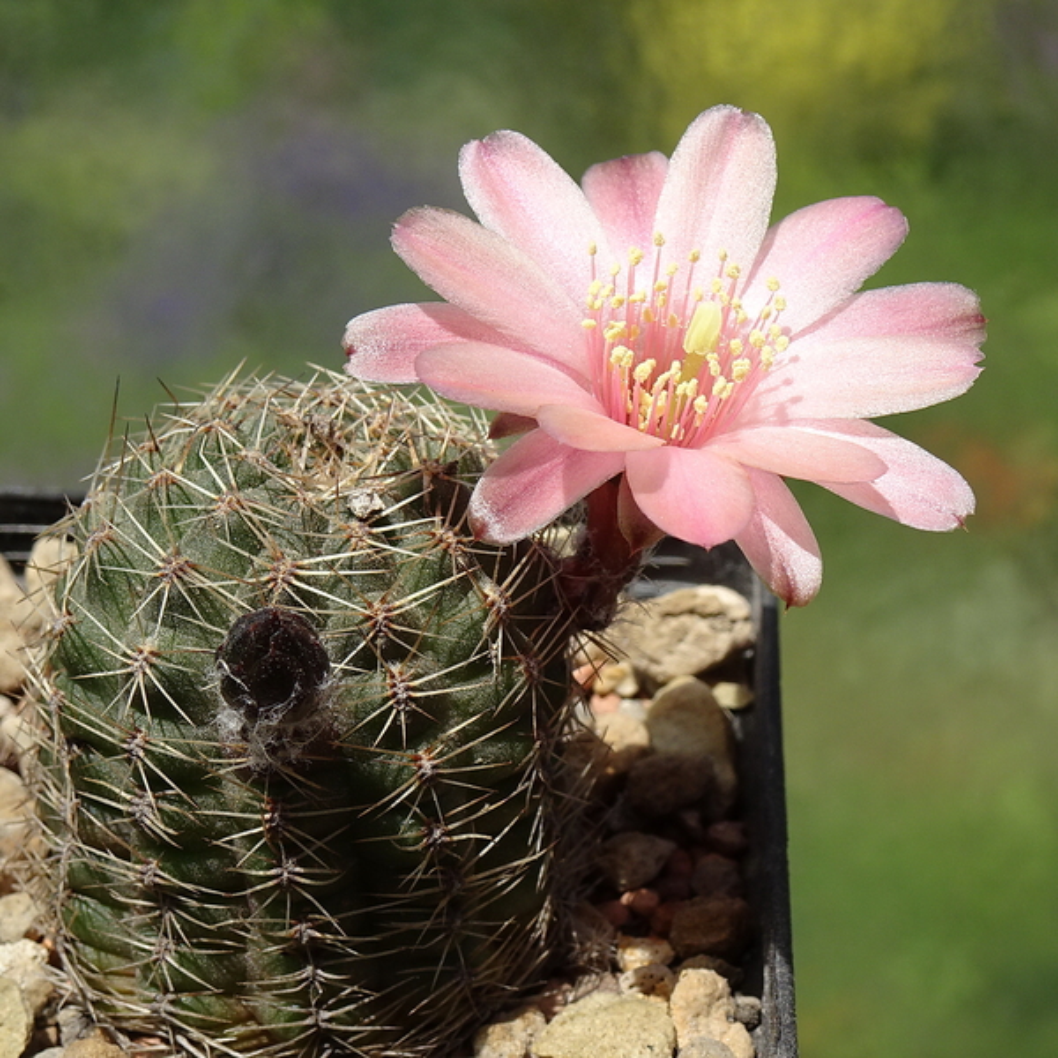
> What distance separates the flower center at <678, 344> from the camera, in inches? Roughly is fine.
6 in
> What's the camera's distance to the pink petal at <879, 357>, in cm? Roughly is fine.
15 cm
